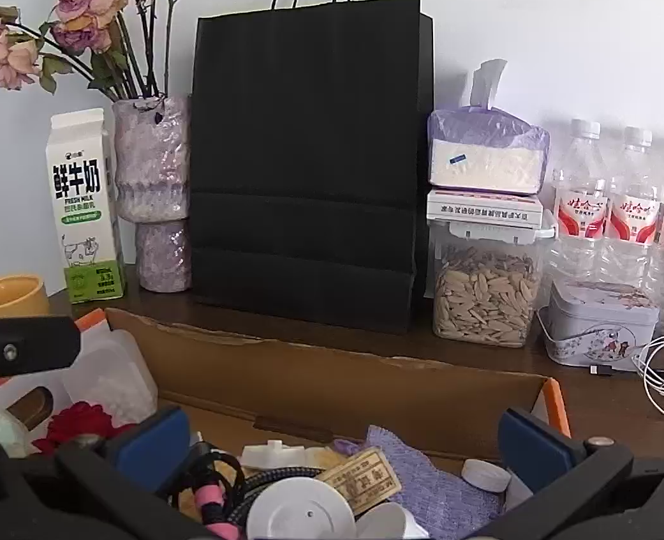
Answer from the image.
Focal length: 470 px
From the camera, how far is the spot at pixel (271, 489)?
158 millimetres.
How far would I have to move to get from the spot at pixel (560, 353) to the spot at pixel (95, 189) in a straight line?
522 millimetres.
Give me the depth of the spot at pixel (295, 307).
497 millimetres.
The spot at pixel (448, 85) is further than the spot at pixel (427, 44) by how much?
82 millimetres.
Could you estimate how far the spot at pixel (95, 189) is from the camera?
498 millimetres.
